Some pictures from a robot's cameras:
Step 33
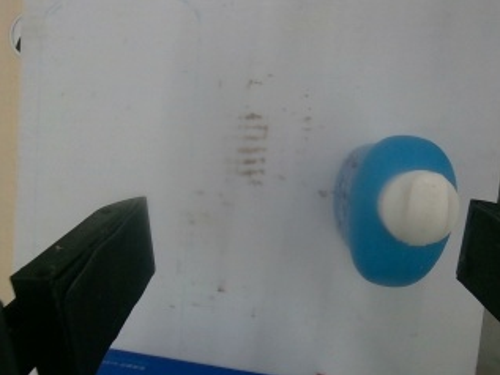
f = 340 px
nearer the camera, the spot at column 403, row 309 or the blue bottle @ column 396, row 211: the blue bottle @ column 396, row 211
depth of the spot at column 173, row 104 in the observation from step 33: 0.36 m
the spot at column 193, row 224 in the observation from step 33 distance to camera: 0.36 m
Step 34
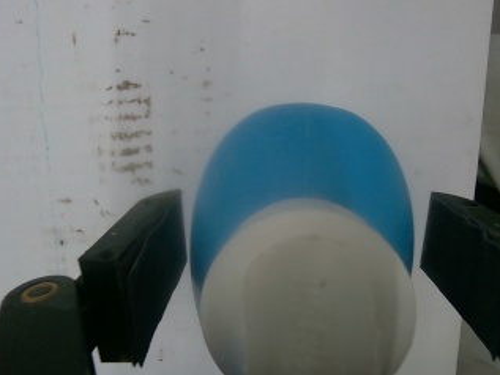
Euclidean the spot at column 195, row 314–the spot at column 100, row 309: 0.20 m
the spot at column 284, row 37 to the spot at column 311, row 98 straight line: 0.04 m
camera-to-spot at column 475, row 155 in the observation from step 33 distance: 0.31 m
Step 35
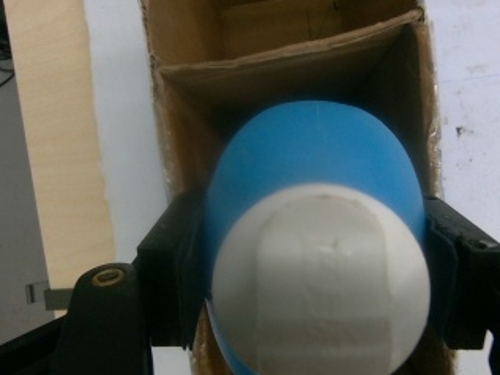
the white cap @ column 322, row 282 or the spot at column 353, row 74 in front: the white cap @ column 322, row 282
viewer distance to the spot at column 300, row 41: 0.28 m
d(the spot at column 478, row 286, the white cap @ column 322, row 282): 0.04 m
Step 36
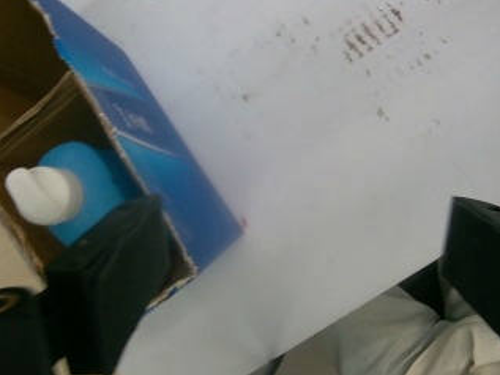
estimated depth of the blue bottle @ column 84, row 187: 0.21 m
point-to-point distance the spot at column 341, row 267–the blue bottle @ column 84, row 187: 0.26 m
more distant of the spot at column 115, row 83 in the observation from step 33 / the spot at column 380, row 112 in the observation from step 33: the spot at column 115, row 83 in the observation from step 33
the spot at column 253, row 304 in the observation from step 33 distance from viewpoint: 0.35 m
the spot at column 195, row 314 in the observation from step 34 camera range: 0.26 m
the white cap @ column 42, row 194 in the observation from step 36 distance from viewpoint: 0.19 m
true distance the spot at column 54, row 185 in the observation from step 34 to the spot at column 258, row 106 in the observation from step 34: 0.16 m
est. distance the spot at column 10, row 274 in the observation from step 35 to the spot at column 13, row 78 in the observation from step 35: 0.61 m
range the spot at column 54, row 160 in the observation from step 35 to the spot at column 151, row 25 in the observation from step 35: 0.26 m
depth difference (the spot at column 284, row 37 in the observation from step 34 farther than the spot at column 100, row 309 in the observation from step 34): 0.15 m
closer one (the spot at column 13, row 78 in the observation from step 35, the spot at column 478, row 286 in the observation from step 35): the spot at column 478, row 286 in the observation from step 35
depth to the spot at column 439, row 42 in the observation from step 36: 0.34 m
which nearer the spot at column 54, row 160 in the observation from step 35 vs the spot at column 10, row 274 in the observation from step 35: the spot at column 54, row 160 in the observation from step 35
